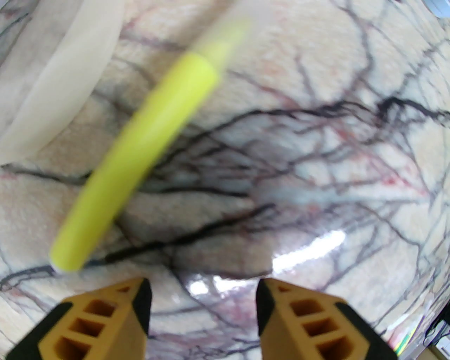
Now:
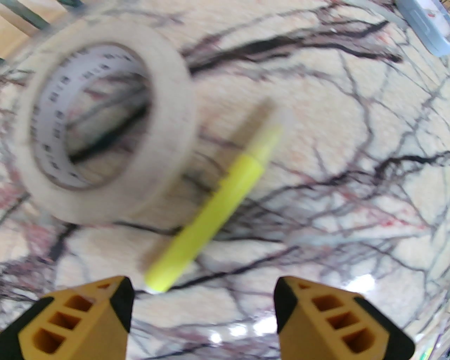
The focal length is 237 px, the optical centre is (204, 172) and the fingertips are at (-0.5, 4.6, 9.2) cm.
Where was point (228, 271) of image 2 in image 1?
[167, 240]
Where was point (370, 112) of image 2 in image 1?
[368, 36]
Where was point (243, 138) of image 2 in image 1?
[189, 38]
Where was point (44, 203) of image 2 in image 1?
out of view
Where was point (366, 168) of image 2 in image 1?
[367, 102]
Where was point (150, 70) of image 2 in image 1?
out of view
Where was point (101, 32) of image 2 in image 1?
out of view
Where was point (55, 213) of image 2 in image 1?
out of view
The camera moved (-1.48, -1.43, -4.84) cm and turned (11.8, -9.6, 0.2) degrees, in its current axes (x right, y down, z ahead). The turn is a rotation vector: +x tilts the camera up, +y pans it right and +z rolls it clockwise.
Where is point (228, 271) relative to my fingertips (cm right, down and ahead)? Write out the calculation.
Same point in image 1: (167, 240)
Lens distortion: too large to triangulate
Estimated depth ≈ 13.3 cm
Right of the camera ≈ 1.5 cm
Down from the camera ≈ 6.0 cm
Offset = (right, down, depth) − fingertips = (1.5, 6.0, 13.3) − (-0.5, 4.6, 9.2) = (2.0, 1.4, 4.1) cm
If I closed now, would that point be between the fingertips? no
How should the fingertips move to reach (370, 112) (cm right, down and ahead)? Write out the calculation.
Same point in image 1: (368, 36)
Lens distortion: too large to triangulate
Estimated depth ≈ 12.9 cm
Right of the camera ≈ 11.7 cm
Down from the camera ≈ -4.2 cm
Offset = (right, down, depth) − fingertips = (11.7, -4.2, 12.9) − (-0.5, 4.6, 9.2) = (12.2, -8.8, 3.7) cm
If I closed now, would that point be between the fingertips? no
